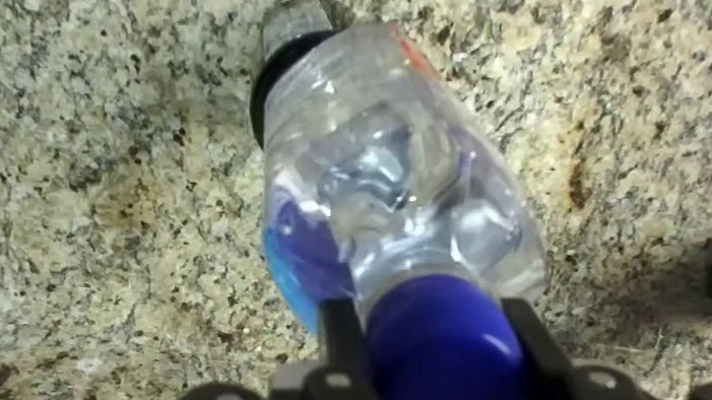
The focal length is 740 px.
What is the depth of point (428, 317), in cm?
14.6
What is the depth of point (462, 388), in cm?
14.5
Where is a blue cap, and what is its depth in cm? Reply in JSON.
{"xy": [447, 357], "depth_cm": 14.3}
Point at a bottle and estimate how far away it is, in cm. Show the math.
Location: (401, 230)
Opposite edges: (283, 294), (487, 141)
Apparent size = sqrt((487 - 283)^2 + (294 - 141)^2) = 255 px
True size: about 6.5 cm
Depth = focal length * true size / apparent size = 740 * 6.5 / 255 = 18.9 cm
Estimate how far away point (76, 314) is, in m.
0.477
